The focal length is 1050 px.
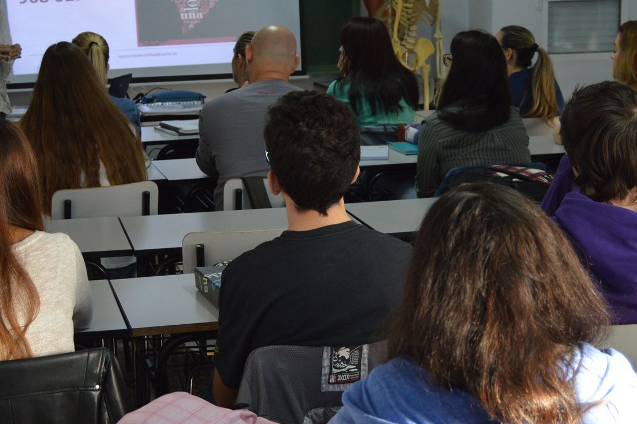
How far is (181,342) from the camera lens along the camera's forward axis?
2791mm

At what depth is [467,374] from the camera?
1217 mm

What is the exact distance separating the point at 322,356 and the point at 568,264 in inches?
30.6

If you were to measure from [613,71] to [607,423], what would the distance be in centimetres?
437

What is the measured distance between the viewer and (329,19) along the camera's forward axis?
7676 mm

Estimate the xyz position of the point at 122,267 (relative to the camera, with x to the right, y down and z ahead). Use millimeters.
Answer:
(-751, 211, 3980)

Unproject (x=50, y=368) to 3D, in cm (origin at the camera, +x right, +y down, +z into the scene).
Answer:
(-50, 29, 194)

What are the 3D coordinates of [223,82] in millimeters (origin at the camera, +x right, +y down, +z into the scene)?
(-685, -938, 7577)

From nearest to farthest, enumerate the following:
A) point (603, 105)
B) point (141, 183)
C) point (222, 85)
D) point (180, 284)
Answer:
point (603, 105) < point (180, 284) < point (141, 183) < point (222, 85)

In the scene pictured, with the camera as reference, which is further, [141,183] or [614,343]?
[141,183]

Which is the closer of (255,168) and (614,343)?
(614,343)

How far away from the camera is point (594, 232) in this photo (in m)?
2.40

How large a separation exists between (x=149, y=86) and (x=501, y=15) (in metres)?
2.54

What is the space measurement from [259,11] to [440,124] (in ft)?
12.4

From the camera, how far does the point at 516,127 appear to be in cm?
405

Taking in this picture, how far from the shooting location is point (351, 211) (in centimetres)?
383

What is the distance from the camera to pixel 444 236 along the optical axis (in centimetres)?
124

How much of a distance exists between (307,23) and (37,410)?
19.6 ft

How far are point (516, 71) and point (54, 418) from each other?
155 inches

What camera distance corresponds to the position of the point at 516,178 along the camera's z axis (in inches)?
138

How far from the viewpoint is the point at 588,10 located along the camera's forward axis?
7.83 metres

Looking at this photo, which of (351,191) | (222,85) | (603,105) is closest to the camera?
(603,105)

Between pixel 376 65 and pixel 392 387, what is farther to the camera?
pixel 376 65
